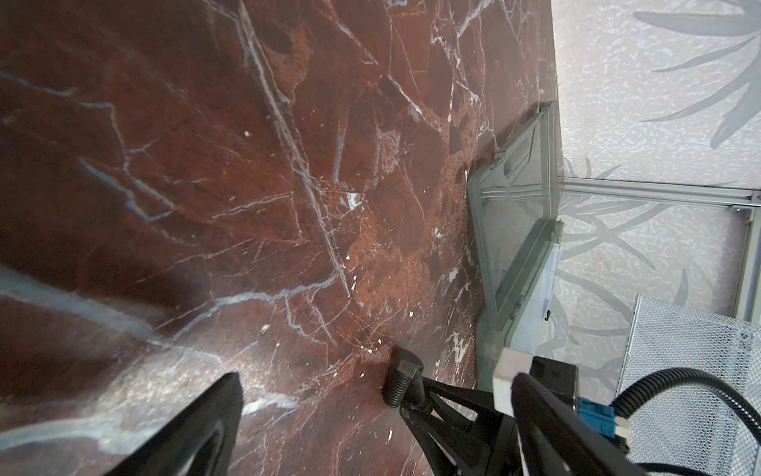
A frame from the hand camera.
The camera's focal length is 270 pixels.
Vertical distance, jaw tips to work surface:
6.7cm.
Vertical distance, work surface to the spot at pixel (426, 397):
1.8cm.
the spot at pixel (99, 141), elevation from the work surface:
0.0cm.
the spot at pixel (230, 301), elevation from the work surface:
0.0cm.
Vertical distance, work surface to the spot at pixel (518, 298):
4.1cm.
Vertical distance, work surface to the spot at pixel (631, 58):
9.3cm.
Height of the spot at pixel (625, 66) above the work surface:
8.8cm.
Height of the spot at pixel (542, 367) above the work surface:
10.3cm.
